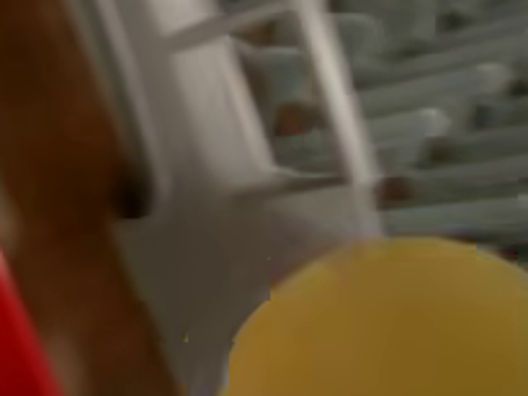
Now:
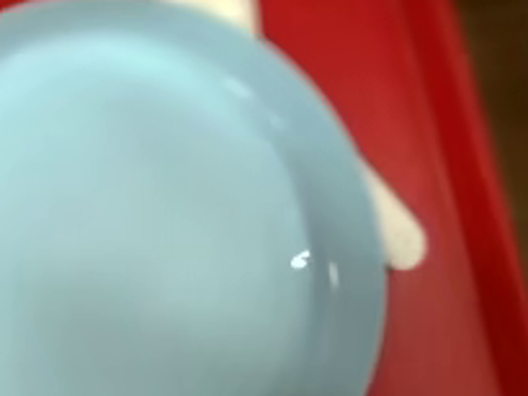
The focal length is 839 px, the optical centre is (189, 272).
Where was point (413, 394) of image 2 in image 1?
out of view
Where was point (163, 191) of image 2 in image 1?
out of view
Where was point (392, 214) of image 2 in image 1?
out of view
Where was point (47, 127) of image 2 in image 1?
out of view
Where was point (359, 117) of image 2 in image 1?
out of view
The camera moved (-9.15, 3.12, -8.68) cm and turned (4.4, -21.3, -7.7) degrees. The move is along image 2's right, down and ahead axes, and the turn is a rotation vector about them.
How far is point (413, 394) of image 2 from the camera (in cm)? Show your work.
Same point in image 1: out of view, so can't triangulate
Depth ≈ 33.0 cm
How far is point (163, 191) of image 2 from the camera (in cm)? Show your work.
Same point in image 1: out of view, so can't triangulate
Depth ≈ 28.9 cm
